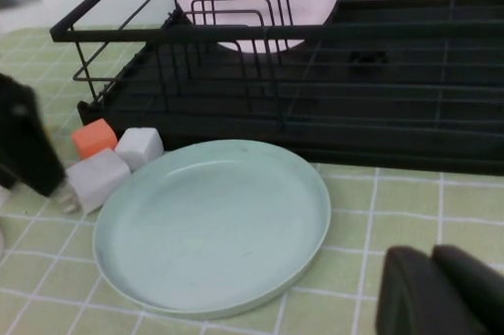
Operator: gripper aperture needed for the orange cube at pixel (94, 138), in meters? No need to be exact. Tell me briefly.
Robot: Around 0.04m across.
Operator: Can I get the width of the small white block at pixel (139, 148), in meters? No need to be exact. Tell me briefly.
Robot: Approximately 0.04m.
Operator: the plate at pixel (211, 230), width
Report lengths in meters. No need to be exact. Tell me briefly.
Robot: About 0.18m across.
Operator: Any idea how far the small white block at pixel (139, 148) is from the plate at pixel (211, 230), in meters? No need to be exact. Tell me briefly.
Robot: About 0.12m, straight-line.
